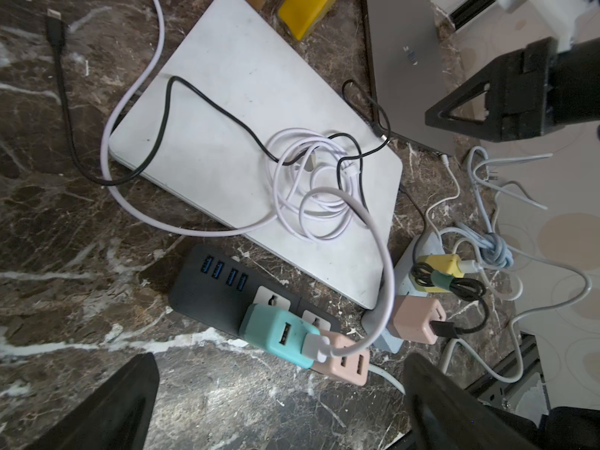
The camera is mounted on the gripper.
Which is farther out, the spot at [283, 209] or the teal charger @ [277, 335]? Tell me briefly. The spot at [283, 209] is further.
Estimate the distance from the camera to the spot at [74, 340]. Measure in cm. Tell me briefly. I'd estimate 15.3 cm.
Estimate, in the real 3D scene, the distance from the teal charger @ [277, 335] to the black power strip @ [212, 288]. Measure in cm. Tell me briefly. My estimate is 6.0 cm.
